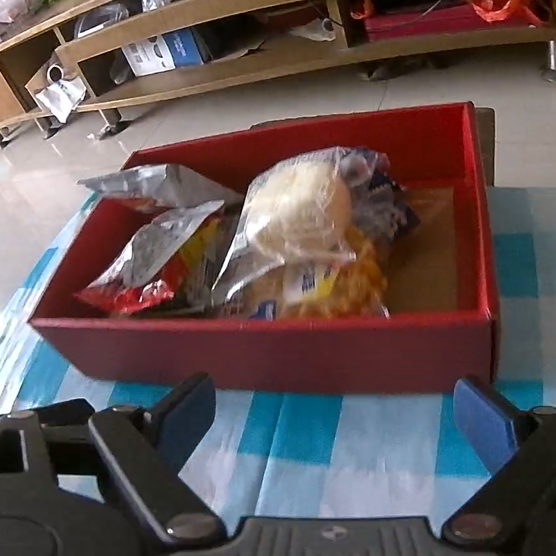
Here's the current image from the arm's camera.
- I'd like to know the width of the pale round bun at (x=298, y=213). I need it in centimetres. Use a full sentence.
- The pale round bun at (x=298, y=213) is approximately 5.6 cm in width.
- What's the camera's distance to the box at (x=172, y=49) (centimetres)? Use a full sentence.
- The camera sees the box at (x=172, y=49) at a depth of 99.2 cm.
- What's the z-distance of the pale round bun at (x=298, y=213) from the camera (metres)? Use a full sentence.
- The z-distance from the camera to the pale round bun at (x=298, y=213) is 0.240 m.
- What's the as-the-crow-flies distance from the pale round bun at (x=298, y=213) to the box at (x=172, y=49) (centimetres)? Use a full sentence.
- Measured point to point, the pale round bun at (x=298, y=213) and the box at (x=172, y=49) are 96.0 cm apart.
